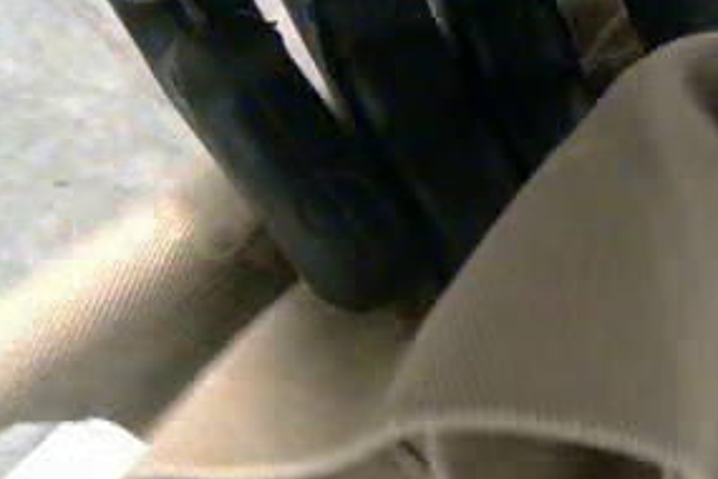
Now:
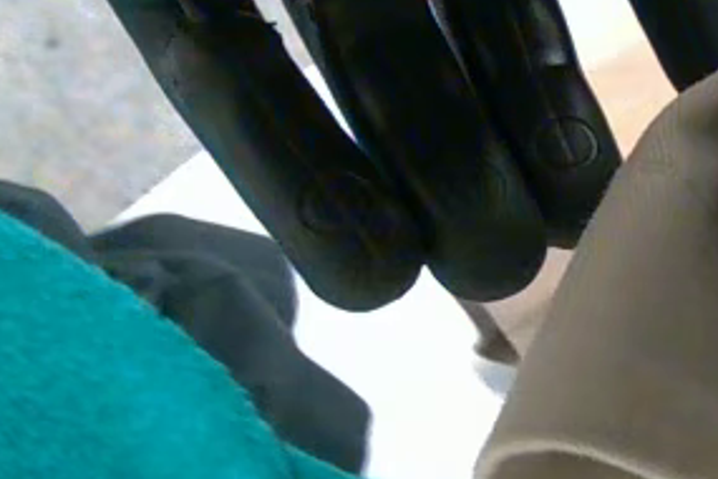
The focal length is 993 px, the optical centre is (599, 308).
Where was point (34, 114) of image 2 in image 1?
out of view
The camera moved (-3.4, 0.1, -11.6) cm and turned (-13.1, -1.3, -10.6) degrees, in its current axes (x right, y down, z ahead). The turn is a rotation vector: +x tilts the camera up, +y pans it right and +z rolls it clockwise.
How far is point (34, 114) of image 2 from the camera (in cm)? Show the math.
Same point in image 1: out of view, so can't triangulate
Depth ≈ 57.5 cm
